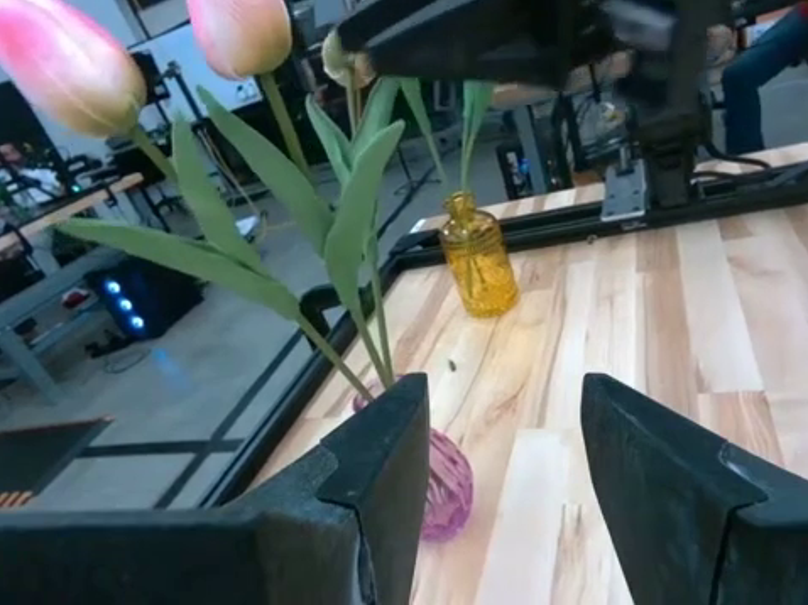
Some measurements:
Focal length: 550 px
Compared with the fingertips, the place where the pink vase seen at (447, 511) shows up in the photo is lower.
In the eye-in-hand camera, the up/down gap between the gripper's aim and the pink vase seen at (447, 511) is 18.0cm down.
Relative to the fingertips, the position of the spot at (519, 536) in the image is lower.
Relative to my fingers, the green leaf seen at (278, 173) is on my left.
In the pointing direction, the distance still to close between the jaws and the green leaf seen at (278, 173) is 11.1cm.
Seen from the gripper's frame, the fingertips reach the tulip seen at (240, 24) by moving 7.9cm to the left, 8.1cm up and 9.6cm forward.
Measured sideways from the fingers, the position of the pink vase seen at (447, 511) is 1.6cm to the left.
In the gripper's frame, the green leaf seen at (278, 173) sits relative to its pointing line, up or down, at 3.2cm up.
